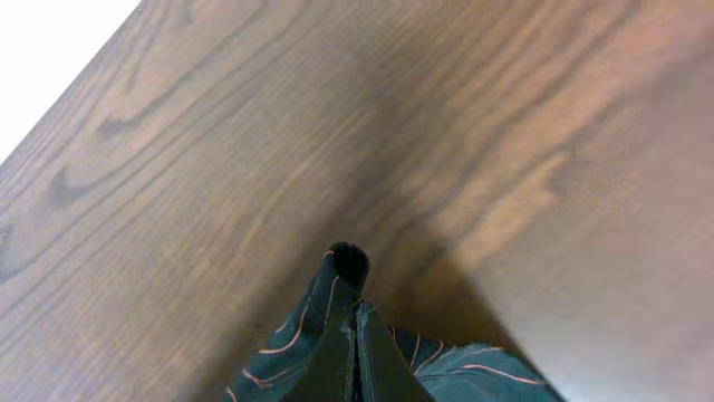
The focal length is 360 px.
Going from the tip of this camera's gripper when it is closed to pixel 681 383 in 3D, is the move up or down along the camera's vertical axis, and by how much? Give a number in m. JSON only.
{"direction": "down", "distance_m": 0.054}

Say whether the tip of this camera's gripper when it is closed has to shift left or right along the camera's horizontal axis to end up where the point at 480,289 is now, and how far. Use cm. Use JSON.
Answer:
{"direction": "right", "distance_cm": 7.2}

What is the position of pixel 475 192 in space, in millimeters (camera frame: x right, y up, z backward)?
(72, 4, -213)

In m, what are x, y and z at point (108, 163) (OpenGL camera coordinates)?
(-0.208, 0.030, -0.304)

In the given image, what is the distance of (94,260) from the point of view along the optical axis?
0.296m

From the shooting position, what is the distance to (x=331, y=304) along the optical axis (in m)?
0.215

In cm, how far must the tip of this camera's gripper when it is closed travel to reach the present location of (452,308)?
13.0

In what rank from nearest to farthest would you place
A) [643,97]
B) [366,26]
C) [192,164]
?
[643,97] → [366,26] → [192,164]

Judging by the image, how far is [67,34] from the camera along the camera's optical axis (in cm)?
31.1

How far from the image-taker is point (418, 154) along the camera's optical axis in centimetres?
22.6

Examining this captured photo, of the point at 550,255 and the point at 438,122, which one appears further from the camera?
the point at 438,122

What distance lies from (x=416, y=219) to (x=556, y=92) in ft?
0.356

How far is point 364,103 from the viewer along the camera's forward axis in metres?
0.242

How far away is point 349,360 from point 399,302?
6.23 inches

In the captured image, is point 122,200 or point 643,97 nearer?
point 643,97

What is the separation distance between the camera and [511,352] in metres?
0.196

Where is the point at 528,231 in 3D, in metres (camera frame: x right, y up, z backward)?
(0.098, -0.018, -0.202)

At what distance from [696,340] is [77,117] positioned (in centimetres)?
46.3

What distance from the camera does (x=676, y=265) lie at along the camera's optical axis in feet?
0.589

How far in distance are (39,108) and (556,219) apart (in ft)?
1.430

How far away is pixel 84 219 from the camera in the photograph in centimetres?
30.5

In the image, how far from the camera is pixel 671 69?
7.52 inches

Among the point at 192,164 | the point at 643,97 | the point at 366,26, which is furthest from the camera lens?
the point at 192,164

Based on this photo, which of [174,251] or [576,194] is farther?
[174,251]

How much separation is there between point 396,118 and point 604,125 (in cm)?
11.6

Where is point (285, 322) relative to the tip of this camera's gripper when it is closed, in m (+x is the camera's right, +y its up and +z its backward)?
(-0.045, -0.046, -0.143)

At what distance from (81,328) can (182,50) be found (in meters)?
0.240
